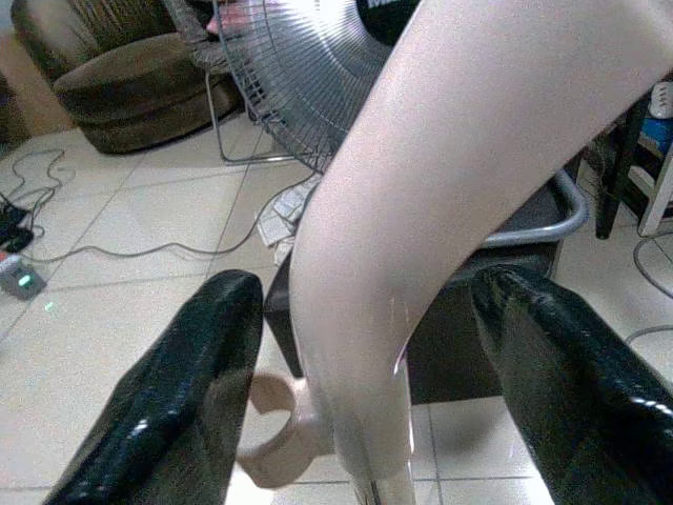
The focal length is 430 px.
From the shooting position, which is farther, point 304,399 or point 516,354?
point 304,399

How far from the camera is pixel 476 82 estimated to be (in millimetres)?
67

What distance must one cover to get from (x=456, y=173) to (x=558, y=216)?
616 millimetres

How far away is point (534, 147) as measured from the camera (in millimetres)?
69

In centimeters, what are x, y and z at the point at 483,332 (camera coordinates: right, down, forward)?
(3.4, 2.0, 10.0)

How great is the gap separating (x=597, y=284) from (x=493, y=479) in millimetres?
467

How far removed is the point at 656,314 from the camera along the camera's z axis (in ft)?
2.711

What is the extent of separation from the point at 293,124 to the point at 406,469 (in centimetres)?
50.3

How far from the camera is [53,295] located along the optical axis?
4.023 feet

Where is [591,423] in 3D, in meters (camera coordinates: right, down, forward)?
(0.037, 0.025, 0.062)

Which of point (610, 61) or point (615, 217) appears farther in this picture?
point (615, 217)

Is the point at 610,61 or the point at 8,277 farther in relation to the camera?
the point at 8,277

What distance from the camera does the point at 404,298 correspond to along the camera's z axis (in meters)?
0.084

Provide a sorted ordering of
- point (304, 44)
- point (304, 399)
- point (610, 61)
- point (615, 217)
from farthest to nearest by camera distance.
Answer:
point (615, 217) → point (304, 44) → point (304, 399) → point (610, 61)

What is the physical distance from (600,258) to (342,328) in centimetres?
103.2

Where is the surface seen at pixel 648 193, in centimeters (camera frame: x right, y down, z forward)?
(68.0, -12.2, 93.3)

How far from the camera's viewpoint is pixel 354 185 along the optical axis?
3.14 inches

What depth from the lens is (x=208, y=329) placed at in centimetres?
7.0

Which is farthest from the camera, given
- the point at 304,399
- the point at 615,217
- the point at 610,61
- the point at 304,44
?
the point at 615,217

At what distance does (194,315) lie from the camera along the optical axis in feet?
0.245

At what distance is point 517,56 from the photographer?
0.212 feet

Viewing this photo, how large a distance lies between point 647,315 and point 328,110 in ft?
2.430

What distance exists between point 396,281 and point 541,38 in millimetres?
46
